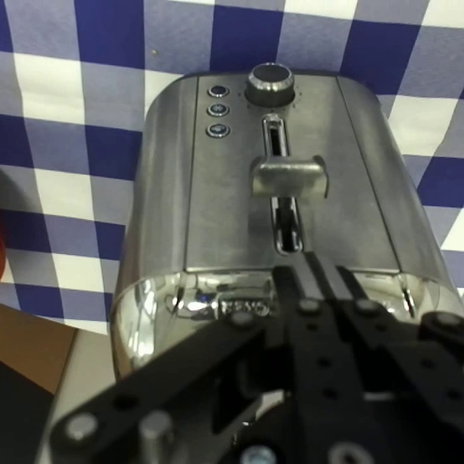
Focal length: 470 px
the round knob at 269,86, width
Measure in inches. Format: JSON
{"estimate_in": 0.9}
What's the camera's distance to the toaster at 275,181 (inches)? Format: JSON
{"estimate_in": 7.0}
